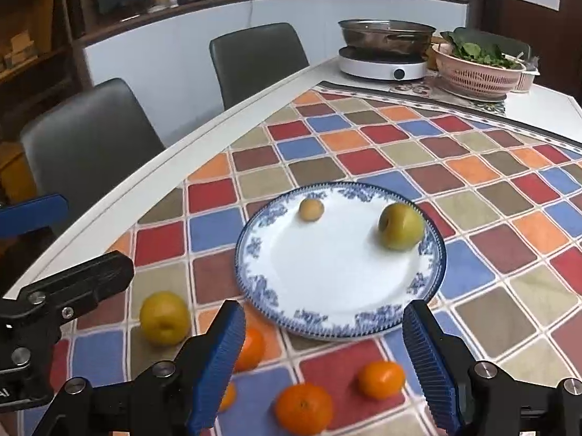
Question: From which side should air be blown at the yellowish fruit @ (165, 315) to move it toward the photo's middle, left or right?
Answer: left

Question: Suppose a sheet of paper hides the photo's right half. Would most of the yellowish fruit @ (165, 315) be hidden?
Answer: no

